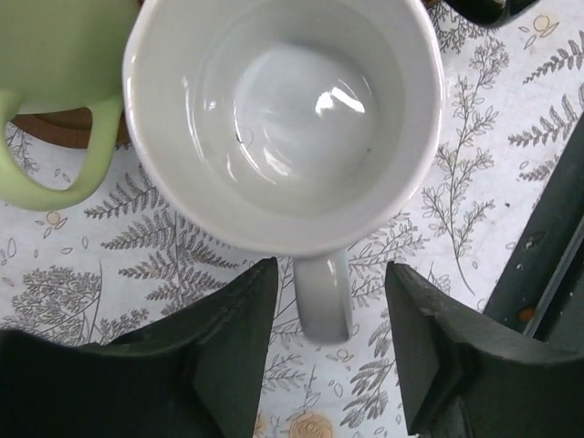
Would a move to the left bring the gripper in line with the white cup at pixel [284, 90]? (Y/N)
Y
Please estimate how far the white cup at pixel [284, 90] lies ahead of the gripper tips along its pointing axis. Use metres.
0.039 m
